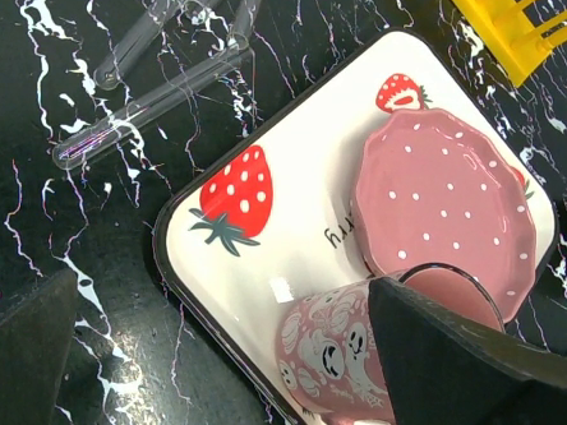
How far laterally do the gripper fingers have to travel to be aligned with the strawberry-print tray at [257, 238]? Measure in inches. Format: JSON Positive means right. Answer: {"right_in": 0.8}
